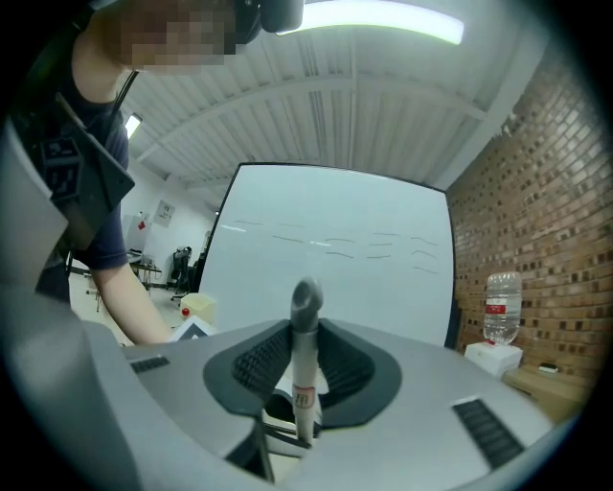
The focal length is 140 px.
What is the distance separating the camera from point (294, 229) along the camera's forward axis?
2.054 feet

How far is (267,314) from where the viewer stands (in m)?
0.544

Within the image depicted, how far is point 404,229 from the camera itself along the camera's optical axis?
576 millimetres

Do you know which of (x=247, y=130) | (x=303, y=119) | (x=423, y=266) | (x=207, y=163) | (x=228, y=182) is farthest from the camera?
(x=228, y=182)

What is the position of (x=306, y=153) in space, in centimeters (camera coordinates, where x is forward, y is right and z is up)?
(211.3, 3.7, 141.9)

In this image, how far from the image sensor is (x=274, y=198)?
0.679 meters

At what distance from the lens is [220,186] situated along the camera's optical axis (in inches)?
123.11

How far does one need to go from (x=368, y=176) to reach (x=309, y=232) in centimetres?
42.2

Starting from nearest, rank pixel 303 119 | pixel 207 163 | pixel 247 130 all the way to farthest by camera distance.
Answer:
pixel 303 119
pixel 247 130
pixel 207 163

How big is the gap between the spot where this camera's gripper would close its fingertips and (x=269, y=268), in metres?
0.509

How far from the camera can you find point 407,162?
5.733ft

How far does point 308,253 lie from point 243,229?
1.081 feet

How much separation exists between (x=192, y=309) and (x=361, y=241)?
2.508 feet

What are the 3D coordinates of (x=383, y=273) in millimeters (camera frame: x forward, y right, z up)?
(540, 323, -131)

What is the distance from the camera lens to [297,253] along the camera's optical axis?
59.7 cm

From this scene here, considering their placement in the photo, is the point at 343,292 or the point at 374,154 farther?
the point at 374,154

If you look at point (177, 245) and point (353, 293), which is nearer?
point (353, 293)

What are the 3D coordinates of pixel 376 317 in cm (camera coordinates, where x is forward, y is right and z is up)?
(49.8, 28.7, -30.2)

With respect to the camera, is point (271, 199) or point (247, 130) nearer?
point (271, 199)

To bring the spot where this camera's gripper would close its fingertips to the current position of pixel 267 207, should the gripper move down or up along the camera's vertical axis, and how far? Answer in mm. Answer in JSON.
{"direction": "up", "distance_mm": 217}

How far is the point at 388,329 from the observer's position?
48.0 centimetres

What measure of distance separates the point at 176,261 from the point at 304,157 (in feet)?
12.583

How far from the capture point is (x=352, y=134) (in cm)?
155.2

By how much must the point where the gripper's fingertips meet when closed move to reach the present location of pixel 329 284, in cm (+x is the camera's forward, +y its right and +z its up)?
(44.5, 10.7, -11.5)

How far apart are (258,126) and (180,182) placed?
128.79 inches

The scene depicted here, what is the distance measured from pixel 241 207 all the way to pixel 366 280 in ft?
2.195

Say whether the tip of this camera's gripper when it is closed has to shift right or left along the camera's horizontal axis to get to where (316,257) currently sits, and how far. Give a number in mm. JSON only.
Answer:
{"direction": "right", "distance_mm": 56}
